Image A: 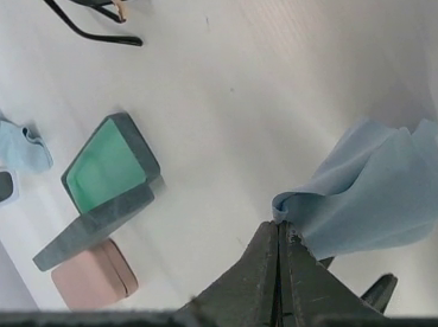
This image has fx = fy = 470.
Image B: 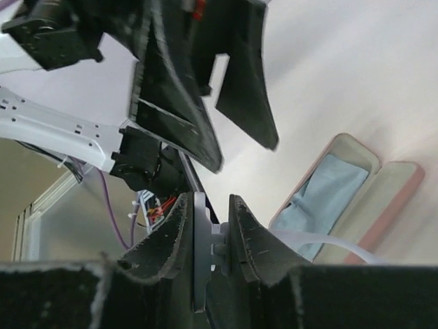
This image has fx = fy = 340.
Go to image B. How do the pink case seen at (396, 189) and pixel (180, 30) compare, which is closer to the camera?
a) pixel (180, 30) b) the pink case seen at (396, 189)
a
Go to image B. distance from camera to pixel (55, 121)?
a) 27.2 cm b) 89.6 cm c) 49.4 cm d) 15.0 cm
c
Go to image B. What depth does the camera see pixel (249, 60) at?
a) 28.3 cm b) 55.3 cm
a
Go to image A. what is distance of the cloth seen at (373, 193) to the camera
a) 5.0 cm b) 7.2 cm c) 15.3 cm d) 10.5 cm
c
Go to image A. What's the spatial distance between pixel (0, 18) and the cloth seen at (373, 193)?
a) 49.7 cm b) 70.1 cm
a
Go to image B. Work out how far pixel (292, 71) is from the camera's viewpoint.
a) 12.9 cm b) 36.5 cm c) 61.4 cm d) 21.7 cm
c
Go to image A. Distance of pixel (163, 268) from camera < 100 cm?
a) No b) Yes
b
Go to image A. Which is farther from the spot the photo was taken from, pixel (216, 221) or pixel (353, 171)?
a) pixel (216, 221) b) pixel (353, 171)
a
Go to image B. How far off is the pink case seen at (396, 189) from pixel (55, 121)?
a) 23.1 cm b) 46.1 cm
b
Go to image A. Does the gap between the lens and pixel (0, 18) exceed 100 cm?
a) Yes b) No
b
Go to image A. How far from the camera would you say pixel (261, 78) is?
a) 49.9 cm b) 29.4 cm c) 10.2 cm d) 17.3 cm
b
